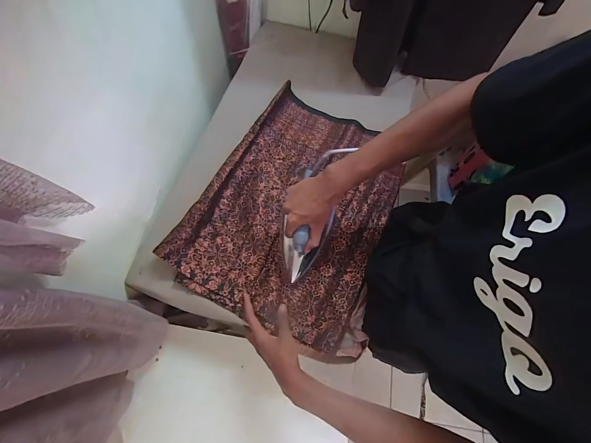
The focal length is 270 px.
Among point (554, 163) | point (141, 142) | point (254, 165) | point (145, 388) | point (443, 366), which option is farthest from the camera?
point (141, 142)

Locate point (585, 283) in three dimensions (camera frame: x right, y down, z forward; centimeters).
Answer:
(21.4, 4.6, 20.2)

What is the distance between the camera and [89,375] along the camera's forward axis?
0.415 m

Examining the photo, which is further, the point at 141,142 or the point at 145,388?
the point at 141,142

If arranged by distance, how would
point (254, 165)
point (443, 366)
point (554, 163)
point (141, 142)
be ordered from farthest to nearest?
point (141, 142), point (254, 165), point (443, 366), point (554, 163)

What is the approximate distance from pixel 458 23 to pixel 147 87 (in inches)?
34.48

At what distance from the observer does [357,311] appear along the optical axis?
1.753 feet

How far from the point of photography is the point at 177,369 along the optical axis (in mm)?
813

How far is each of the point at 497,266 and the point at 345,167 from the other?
25.4 centimetres

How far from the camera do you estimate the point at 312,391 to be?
41.4 cm

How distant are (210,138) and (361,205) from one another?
0.591 metres

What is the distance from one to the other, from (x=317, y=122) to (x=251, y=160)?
0.197m

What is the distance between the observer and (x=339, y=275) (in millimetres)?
554

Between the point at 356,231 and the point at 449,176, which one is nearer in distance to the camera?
the point at 356,231

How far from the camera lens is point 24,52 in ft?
2.090

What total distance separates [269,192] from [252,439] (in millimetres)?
682

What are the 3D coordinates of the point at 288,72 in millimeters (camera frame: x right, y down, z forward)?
(-21, -422, 776)

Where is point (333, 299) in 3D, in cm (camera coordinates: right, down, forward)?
(7.6, 15.3, 53.9)

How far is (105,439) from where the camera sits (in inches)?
18.70

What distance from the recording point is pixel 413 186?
1548mm

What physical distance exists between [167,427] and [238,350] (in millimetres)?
305

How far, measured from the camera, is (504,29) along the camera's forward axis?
2.452 feet

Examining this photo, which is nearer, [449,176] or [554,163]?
[554,163]
